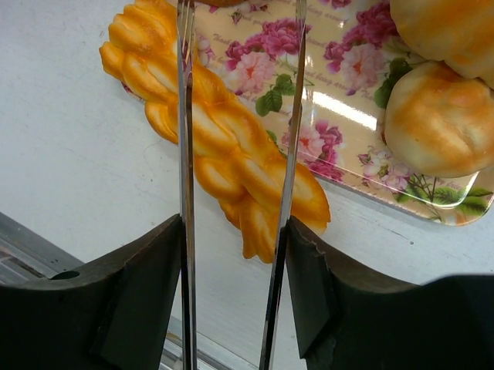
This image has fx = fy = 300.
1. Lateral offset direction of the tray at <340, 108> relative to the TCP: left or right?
right
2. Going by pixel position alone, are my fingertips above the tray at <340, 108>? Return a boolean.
false
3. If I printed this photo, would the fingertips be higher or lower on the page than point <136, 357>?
higher
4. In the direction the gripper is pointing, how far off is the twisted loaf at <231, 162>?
6.5 centimeters
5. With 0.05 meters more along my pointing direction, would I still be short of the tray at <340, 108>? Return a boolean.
true
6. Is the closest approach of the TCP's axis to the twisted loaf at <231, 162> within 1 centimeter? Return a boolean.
false
